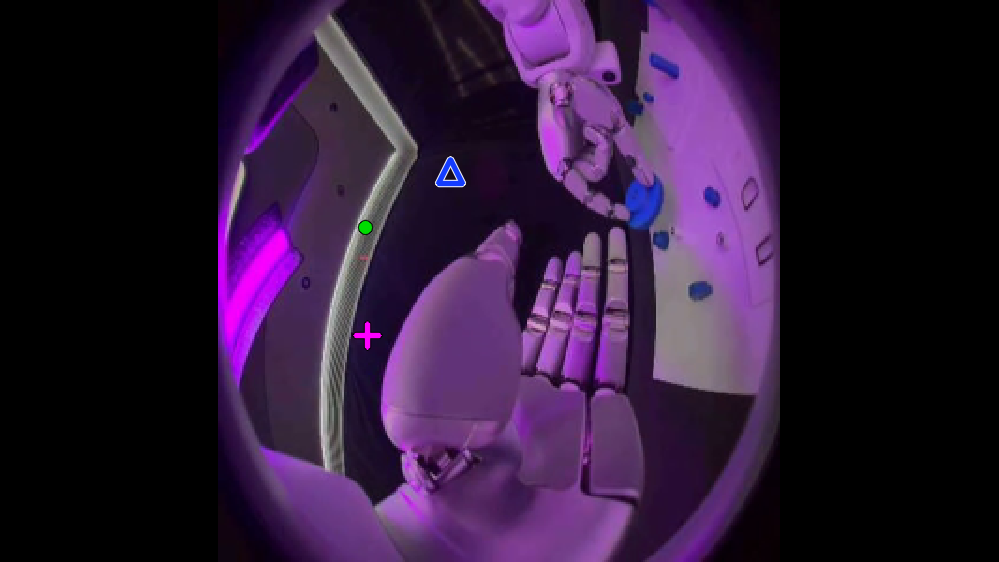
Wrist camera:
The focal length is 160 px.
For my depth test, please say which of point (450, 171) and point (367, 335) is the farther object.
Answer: point (450, 171)
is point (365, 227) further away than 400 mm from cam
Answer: yes
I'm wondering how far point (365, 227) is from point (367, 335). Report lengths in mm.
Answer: 646 mm
